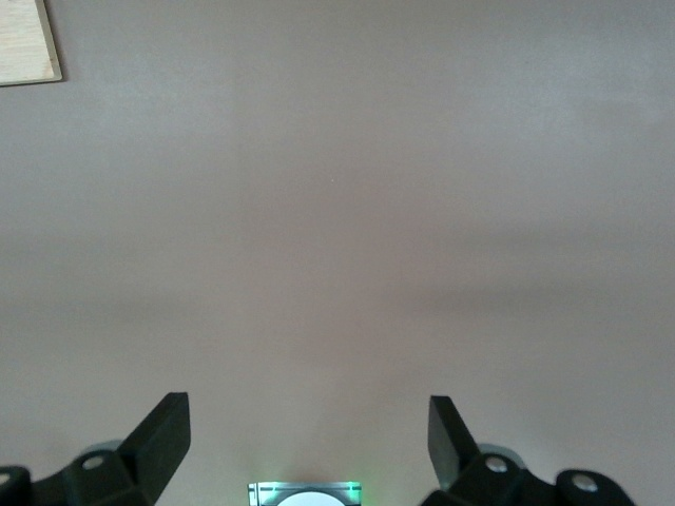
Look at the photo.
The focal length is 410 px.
What depth would a depth sensor at the camera report for point (306,431)? I need it in cm. Answer: Around 67.9 cm.
the depth at the cutting board @ (27,43)? I need it in cm. Answer: Around 50.3 cm.
Using depth, how far is the cutting board @ (27,43) from point (306,431)? I need it in cm. Answer: Around 67.2 cm.
From where this photo was taken, how far away is point (483,98)? I need it in cm. Answer: Around 54.1 cm.
